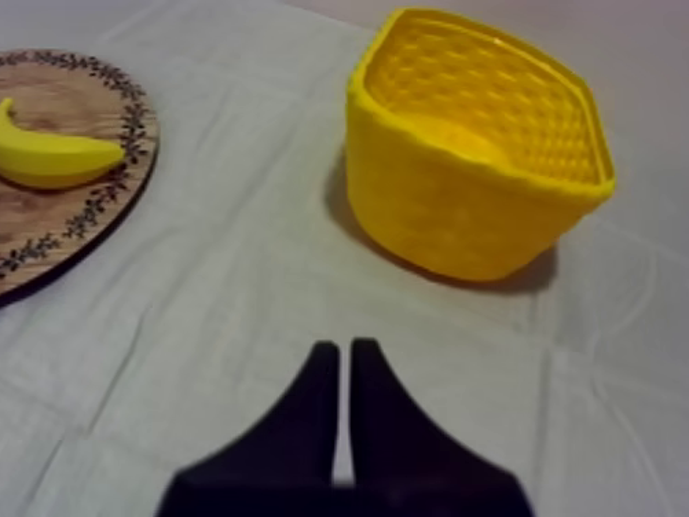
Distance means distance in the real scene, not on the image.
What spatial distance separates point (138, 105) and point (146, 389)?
242 mm

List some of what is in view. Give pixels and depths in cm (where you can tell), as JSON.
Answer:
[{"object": "basket", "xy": [472, 150]}, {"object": "board", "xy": [94, 206], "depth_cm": 32.0}, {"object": "banana", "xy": [43, 150], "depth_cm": 30.6}]

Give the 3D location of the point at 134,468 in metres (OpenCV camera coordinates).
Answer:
(-0.103, 0.102, 0.232)

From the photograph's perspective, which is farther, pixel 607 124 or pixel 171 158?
pixel 607 124

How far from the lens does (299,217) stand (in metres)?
0.368

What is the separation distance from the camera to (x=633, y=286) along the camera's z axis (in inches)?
16.05

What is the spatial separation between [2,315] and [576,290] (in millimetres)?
398

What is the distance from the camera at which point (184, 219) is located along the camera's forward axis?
34.3cm

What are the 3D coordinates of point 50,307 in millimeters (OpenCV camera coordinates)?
(-171, 28, 277)

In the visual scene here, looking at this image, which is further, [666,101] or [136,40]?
[666,101]

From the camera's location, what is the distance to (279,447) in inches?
3.11

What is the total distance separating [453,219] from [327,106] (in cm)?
20.6

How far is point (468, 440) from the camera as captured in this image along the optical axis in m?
0.284

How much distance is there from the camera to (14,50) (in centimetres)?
42.0

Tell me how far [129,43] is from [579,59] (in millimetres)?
500

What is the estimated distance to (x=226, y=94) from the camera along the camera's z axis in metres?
0.447

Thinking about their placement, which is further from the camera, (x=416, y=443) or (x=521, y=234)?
(x=521, y=234)

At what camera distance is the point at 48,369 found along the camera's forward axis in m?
0.252
